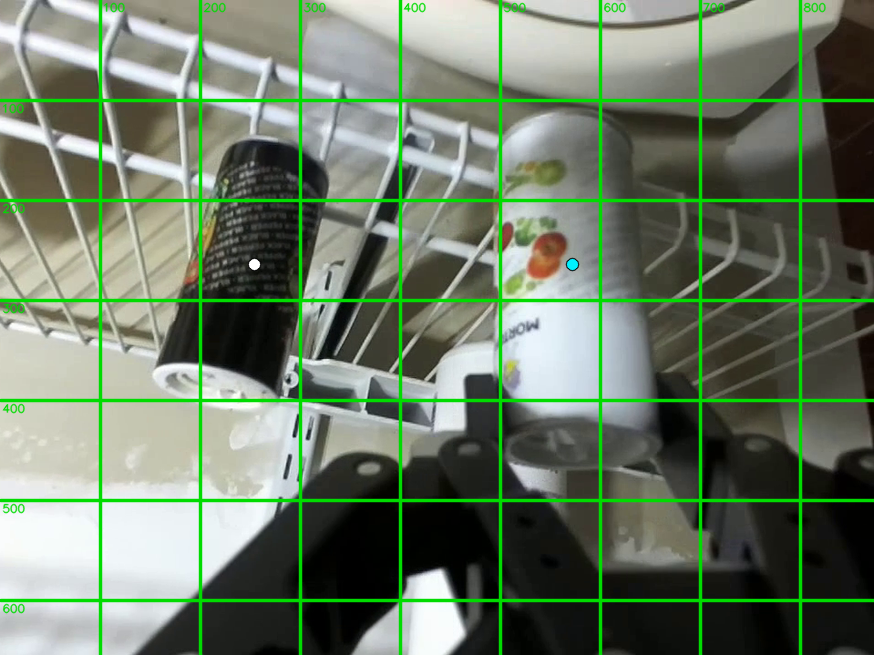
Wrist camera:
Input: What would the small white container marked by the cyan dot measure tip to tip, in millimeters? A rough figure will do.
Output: 97 mm
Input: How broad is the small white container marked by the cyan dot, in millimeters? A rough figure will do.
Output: 36 mm
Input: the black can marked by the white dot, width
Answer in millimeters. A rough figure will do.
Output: 39 mm
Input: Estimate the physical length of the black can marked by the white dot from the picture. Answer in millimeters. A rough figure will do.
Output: 100 mm
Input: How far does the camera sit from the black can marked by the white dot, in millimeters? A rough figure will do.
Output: 224 mm
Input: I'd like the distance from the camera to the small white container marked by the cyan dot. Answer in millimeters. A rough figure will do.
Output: 163 mm
